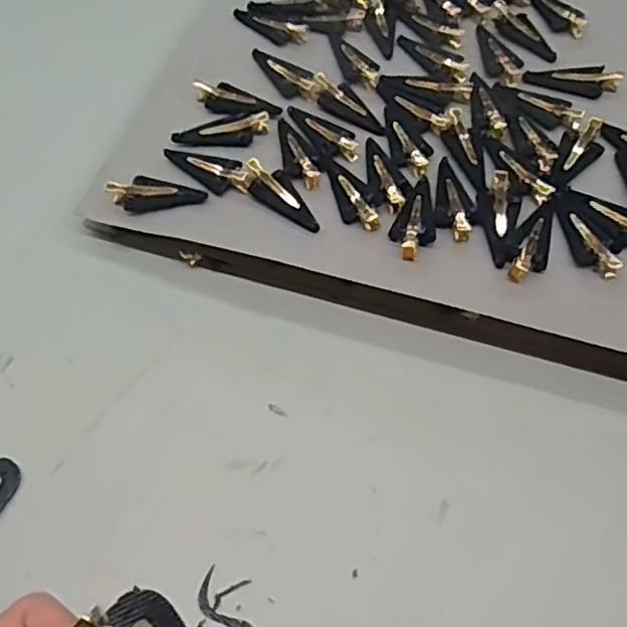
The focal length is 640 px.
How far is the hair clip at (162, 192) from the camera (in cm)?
38.6
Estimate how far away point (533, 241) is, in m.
0.348
